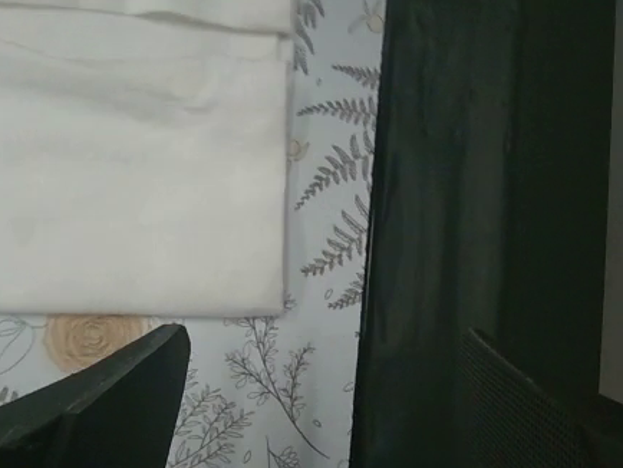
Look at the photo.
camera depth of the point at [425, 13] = 27.7 cm
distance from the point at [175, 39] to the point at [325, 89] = 6.9 cm
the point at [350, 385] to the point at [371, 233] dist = 7.0 cm
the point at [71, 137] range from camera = 24.1 cm
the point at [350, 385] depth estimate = 25.1 cm
